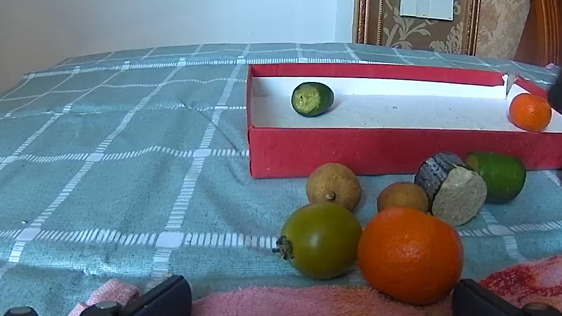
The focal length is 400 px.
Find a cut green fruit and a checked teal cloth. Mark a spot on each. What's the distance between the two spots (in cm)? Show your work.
Cut green fruit: at (312, 99), depth ≈ 33.4 cm
Checked teal cloth: at (67, 169), depth ≈ 24.8 cm
Difference in the image plane ≈ 18.9 cm
Depth difference = 33.4 - 24.8 = 8.6 cm
Straight-line distance = √(difference in the image plane² + depth difference²) = √(18.9² + 8.6²) = 20.8 cm
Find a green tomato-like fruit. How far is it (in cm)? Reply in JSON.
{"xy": [320, 240], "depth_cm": 15.7}
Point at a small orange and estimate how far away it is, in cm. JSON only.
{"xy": [529, 110], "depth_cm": 34.5}
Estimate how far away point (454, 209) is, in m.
0.207
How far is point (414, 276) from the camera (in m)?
0.139
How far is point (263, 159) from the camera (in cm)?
24.0
